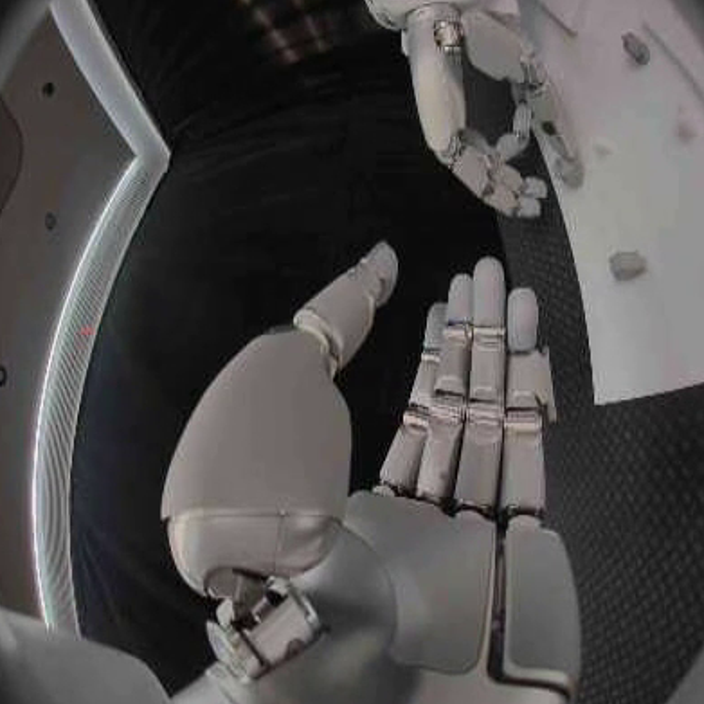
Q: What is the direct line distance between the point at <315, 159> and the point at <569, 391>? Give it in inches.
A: 49.3 in
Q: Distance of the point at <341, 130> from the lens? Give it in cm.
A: 112.1 cm
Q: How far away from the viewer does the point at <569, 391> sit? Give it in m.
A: 0.166 m
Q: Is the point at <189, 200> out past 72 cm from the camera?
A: yes
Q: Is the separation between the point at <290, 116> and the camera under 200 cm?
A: yes
